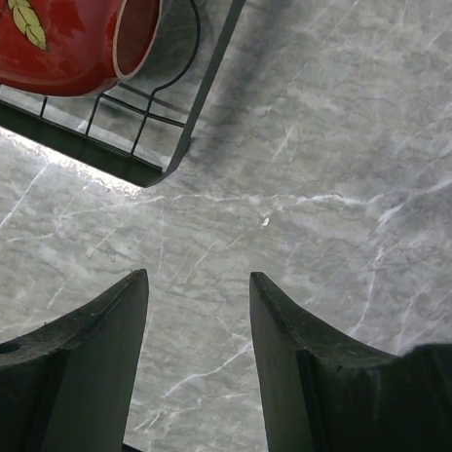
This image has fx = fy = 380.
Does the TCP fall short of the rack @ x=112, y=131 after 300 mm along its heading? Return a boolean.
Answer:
false
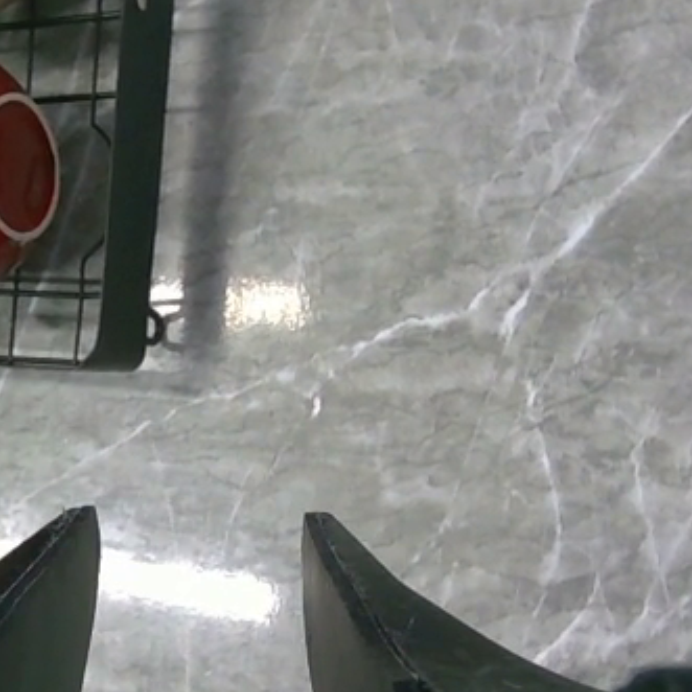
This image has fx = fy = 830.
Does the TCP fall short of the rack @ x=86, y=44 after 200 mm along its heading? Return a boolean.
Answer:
true
